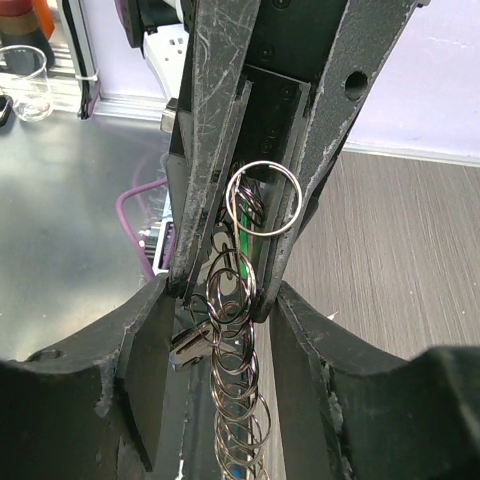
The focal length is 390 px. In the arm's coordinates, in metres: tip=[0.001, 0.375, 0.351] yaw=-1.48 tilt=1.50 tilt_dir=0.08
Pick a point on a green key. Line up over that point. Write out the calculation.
Green key: pixel (244, 240)
Going straight down, the gripper lands at: (221, 286)
Error right in the image ≈ 0.006 m
Error up in the image ≈ -0.001 m
Image right, in the arm's axes = (cos(yaw), sin(yaw)) = (cos(-1.48), sin(-1.48)) = (0.091, -0.996)
Image up, in the arm's axes = (-sin(yaw), cos(yaw)) = (0.996, 0.091)
Move = error right · image right + error up · image up = 0.006 · (0.091, -0.996) + (-0.001) · (0.996, 0.091) = (0.000, -0.006) m
New position = tip + move = (0.001, 0.375) + (0.000, -0.006) = (0.001, 0.369) m
Distance to move = √(0.000² + (-0.006)²) = 0.006 m
Lined up before the move (within 0.02 m)? 0.006 < 0.02, so yes
